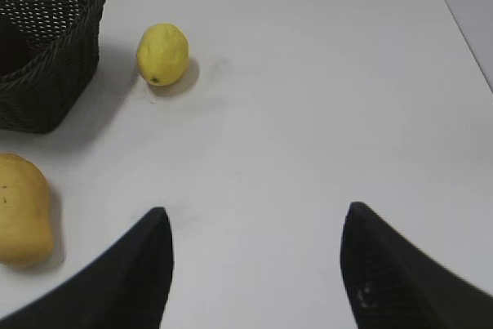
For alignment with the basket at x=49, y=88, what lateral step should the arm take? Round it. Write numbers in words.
Eight inches left
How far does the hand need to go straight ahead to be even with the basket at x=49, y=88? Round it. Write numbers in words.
Eleven inches
